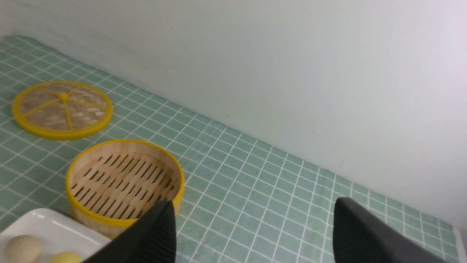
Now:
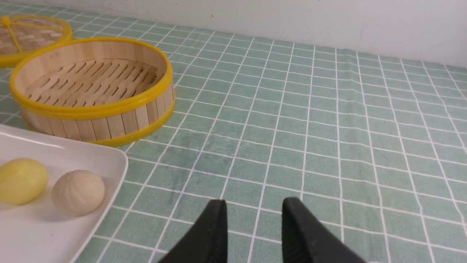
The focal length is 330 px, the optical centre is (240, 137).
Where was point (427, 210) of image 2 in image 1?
out of view
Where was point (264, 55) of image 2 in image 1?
[260, 163]
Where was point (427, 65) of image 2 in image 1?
[388, 201]
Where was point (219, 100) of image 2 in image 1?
[214, 208]
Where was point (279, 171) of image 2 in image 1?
out of view
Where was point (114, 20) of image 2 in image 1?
[148, 97]
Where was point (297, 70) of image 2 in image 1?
[282, 186]
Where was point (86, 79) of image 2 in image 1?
[118, 173]
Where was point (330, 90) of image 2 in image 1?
[303, 215]
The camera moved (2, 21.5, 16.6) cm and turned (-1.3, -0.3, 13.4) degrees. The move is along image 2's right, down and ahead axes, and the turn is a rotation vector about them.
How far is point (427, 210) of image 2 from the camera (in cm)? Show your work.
In image 1: out of view, so can't triangulate
Estimated depth: about 41.0 cm
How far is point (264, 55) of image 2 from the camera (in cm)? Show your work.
In image 1: (260, 163)
Lens distortion: small
Without the rotation = (260, 163) rotated by (1.3, 0.3, -13.4) degrees = (266, 150)
Shift in y = 150 - 55 = 95 px
Pixels from centre = 150 - 137 = 13 px
Depth = (focal length * move down - pixels from centre * move ahead) / shift = (330 * 21.5 - 13 * 16.6) / 95 = (7095 - 215.8) / 95 = 6879.2 / 95 = 72.4 cm
